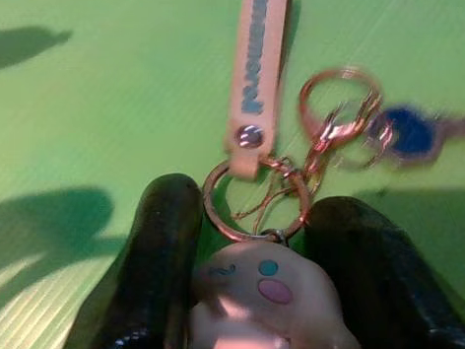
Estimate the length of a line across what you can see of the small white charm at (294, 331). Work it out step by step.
True size ≈ 3.0 cm
Opposite edges: (191, 324), (353, 335)
Apparent size = √((353 − 191)² + (335 − 324)²) = 162 px
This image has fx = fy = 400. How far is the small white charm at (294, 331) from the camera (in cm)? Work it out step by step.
Depth = focal length × true size / apparent size = 400 × 3.0 / 162 = 7.4 cm
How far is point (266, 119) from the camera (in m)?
0.108
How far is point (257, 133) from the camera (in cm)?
10.7
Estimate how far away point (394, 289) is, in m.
0.066
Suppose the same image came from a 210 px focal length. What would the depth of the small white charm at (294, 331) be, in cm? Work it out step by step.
Depth = focal length × true size / apparent size = 210 × 3.0 / 162 = 3.9 cm
